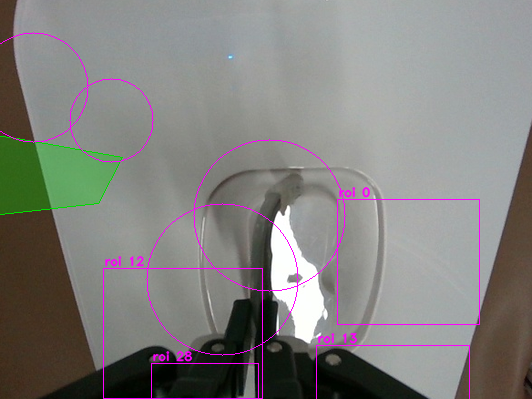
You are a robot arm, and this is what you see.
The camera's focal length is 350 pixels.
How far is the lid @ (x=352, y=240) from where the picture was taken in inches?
Roughly 12.3 inches.
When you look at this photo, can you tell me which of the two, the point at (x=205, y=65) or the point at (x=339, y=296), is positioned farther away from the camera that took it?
the point at (x=339, y=296)
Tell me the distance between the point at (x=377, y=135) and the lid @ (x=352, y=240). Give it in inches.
roughly 3.7 inches
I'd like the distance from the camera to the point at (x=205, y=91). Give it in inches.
Maybe 10.3 inches.
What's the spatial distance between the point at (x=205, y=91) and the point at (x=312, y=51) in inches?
About 3.4 inches.
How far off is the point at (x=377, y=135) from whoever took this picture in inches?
11.8 inches or so.
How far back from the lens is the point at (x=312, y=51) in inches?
Around 10.4 inches.
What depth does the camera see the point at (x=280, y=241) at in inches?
11.7 inches from the camera.
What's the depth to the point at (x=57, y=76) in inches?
Its depth is about 10.3 inches.
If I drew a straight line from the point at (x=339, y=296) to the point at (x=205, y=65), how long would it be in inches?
Approximately 9.0 inches.
